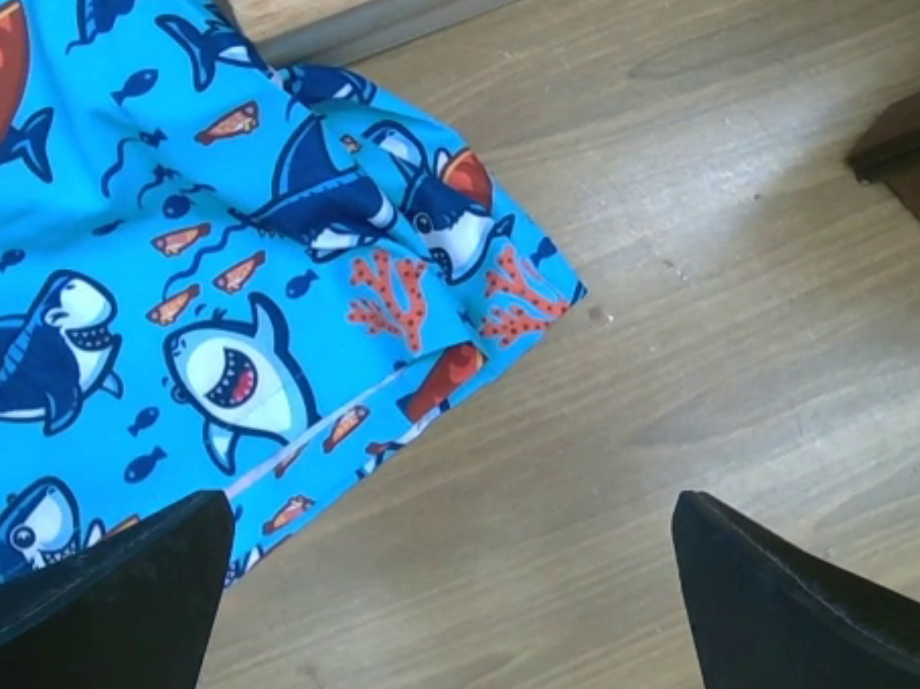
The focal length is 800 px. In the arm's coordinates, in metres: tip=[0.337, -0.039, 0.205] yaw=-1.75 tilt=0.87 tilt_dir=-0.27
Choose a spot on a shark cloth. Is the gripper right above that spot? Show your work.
Shark cloth: pixel (71, 276)
Going straight down, the gripper lands at: (422, 451)
Error right in the picture ≈ -0.141 m
Error up in the picture ≈ 0.071 m
Picture right, in the arm's axes = (cos(yaw), sin(yaw)) = (cos(-1.75), sin(-1.75)) = (-0.178, -0.984)
Picture up, in the arm's axes = (-sin(yaw), cos(yaw)) = (0.984, -0.178)
Move = error right · picture right + error up · picture up = -0.141 · (-0.178, -0.984) + 0.071 · (0.984, -0.178) = (0.095, 0.126) m
Target = tip + move = (0.337, -0.039) + (0.095, 0.126) = (0.432, 0.087) m
Distance to move = √(0.095² + 0.126²) = 0.158 m
Lined up (within 0.02 m)? 0.158 ≥ 0.02, so no
